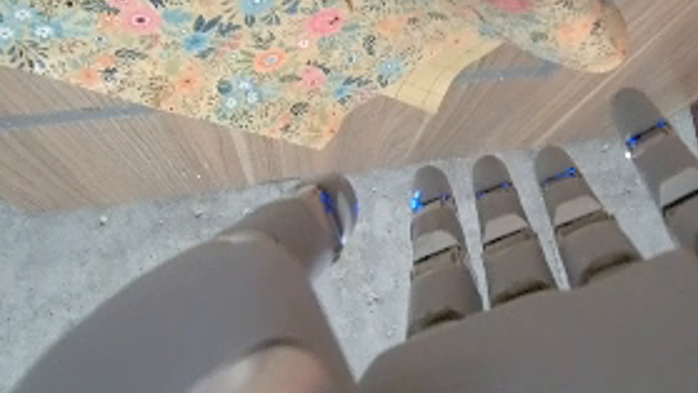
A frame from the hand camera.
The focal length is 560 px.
Input: What distance is the surface at [489, 81] from the camera at? (Unit: inches)
Output: 18.1
Input: What's the camera depth reading for the surface at [51, 123]? (Unit: inches)
Output: 16.7
Input: What distance is the surface at [146, 146] from the camera at? (Unit: inches)
Output: 19.2
Input: What distance is there between the surface at [146, 146] and the surface at [153, 199]? (Unit: inches)
Output: 5.8
Input: In this picture, how far from the camera is the surface at [153, 199]? (Unit: inches)
Output: 24.6
